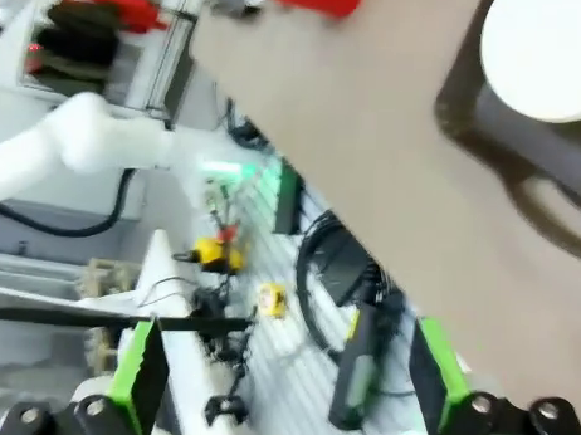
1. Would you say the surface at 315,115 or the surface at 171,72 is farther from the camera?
the surface at 171,72
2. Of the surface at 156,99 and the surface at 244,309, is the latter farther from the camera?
no
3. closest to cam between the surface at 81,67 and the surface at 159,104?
the surface at 81,67
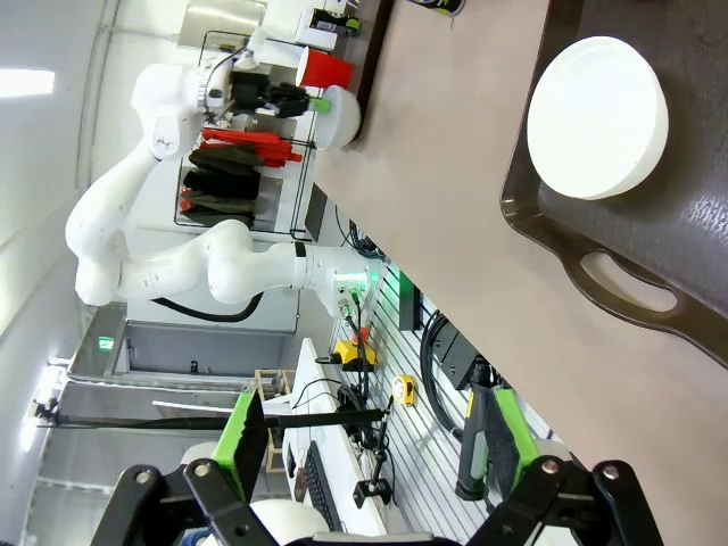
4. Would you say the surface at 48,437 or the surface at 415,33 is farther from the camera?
the surface at 48,437
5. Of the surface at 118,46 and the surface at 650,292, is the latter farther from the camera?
no
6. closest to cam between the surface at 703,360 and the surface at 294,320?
the surface at 703,360
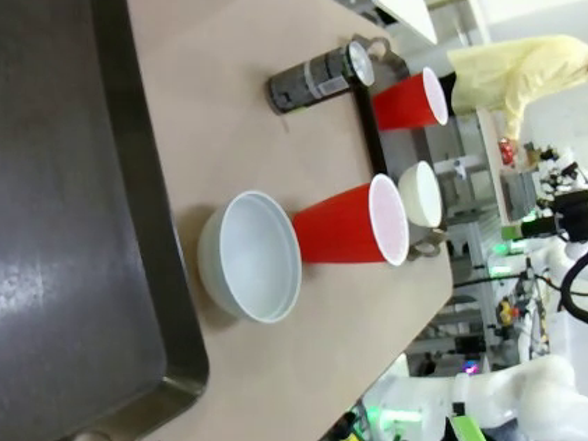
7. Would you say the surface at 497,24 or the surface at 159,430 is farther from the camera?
the surface at 497,24
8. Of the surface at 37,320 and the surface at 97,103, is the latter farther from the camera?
yes
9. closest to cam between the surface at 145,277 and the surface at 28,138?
the surface at 28,138
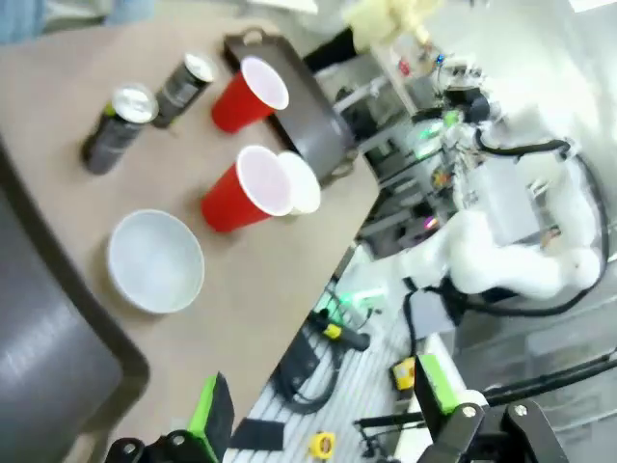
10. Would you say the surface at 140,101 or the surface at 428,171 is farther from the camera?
the surface at 428,171
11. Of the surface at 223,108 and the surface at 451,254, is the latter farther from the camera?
yes
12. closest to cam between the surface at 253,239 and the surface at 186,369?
the surface at 186,369
